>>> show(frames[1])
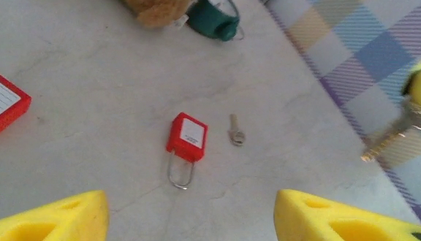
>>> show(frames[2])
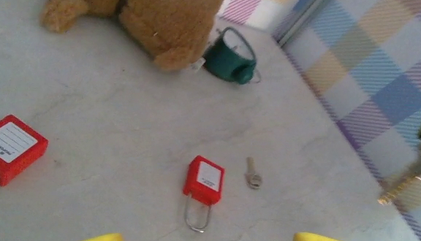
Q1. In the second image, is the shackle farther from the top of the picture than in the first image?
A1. Yes.

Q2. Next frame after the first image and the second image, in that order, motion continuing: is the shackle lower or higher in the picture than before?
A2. Lower.

